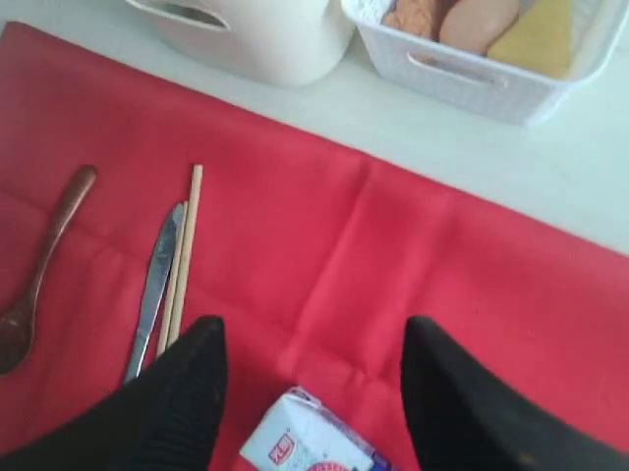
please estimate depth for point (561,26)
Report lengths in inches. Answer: 11.8 in
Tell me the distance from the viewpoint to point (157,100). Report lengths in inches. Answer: 15.7 in
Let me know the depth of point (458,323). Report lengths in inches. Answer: 12.3 in
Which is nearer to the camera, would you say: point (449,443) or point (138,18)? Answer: Point (449,443)
